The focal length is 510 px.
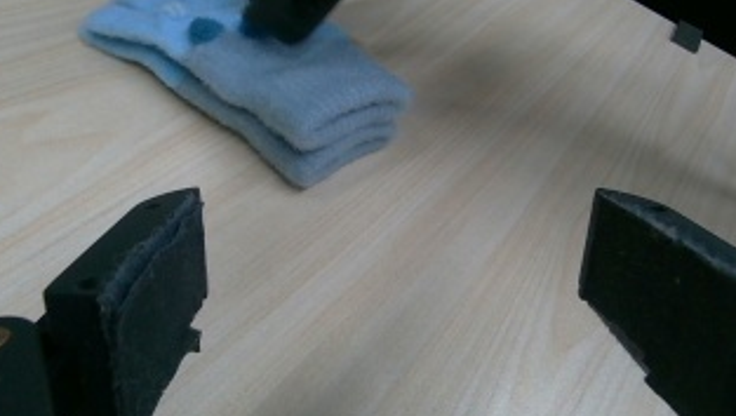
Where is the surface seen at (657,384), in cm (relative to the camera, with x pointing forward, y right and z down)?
(8.1, 4.4, 2.7)

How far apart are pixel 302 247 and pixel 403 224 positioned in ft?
0.14

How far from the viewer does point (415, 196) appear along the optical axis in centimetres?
20.5

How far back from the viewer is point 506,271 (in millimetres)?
195

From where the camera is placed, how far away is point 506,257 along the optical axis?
0.655 feet

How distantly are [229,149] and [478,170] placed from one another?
10.7cm

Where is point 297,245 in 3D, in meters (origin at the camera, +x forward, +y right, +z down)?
(0.174, -0.024, 0.013)

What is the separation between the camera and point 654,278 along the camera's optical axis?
8.0 cm

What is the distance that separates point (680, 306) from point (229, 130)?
0.16 meters

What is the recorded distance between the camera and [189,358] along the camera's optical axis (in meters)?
0.14

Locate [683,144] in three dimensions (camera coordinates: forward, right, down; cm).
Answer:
(29.3, 17.9, -3.6)

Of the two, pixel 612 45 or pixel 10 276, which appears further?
pixel 612 45

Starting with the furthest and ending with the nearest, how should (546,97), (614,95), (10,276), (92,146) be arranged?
(614,95)
(546,97)
(92,146)
(10,276)

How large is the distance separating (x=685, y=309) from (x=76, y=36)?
0.23 metres

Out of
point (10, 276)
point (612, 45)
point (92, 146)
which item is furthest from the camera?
point (612, 45)

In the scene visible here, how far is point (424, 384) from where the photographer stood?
0.16m

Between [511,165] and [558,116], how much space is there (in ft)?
0.20

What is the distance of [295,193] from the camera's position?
0.19 m

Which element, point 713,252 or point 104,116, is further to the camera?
point 104,116

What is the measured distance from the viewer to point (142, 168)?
17.5 cm

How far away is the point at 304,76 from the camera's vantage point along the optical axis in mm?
188

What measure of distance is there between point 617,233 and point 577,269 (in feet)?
0.42
